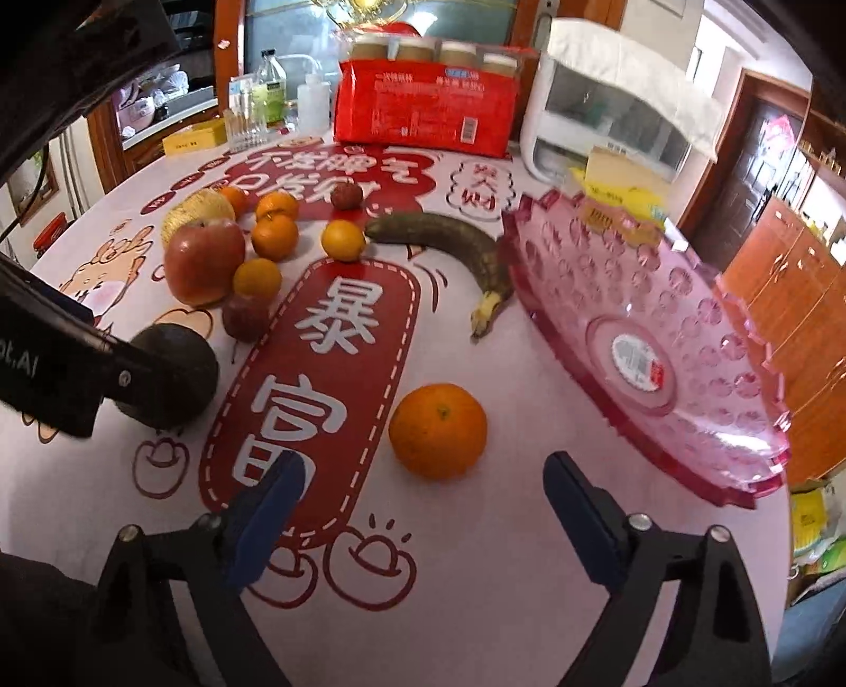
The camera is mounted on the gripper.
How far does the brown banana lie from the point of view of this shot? 23.8 centimetres
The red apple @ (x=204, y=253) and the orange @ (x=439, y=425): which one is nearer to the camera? the orange
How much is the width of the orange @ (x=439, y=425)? 4.4 centimetres
